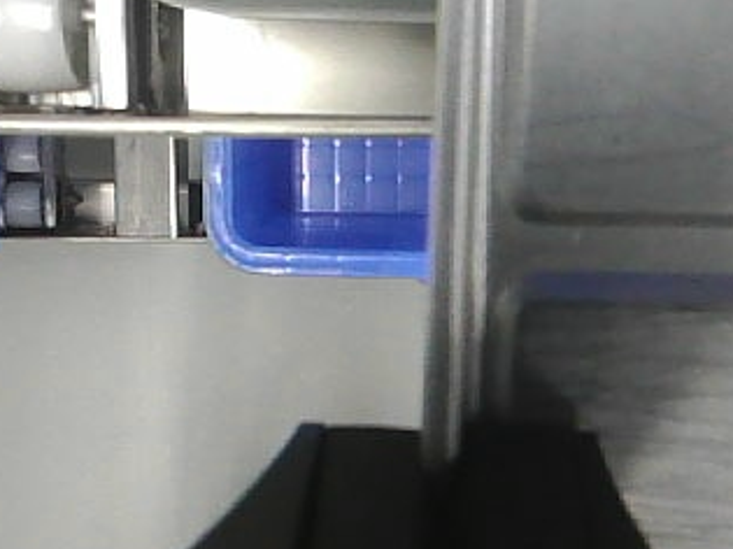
Camera-to-point at 508,389 range, in inches?
5.1 in
Is the point at 420,110 less than 20 in away from where the picture was taken? Write 1 for yes and 0 for no.
1
What is the range offset of the point at 236,394 behind the point at 387,89, in inches?
28.5 in
What's the depth to the point at 215,33, in inches?
10.2 in
